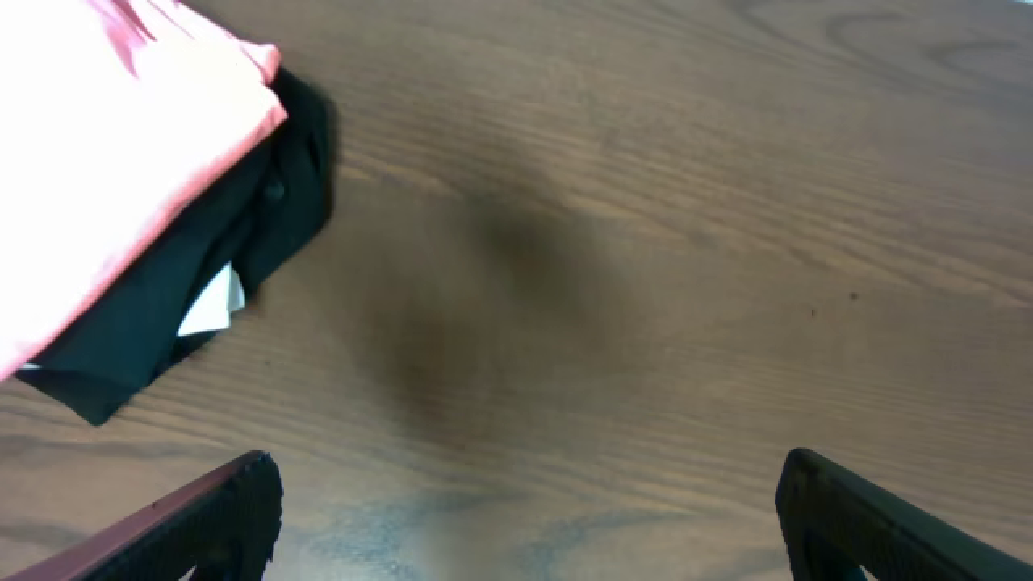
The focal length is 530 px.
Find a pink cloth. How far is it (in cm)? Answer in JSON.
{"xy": [138, 99], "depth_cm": 22.0}
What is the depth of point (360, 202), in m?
0.348
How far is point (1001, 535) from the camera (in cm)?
33.5
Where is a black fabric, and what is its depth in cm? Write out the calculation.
Location: (260, 212)
Edges: (74, 408), (328, 118)
Apparent size = sqrt((328 - 74)^2 + (408 - 118)^2) = 386 px
Physical size: about 20.8 cm
Depth = focal length * physical size / apparent size = 530 * 20.8 / 386 = 28.6 cm
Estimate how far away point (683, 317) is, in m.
0.354
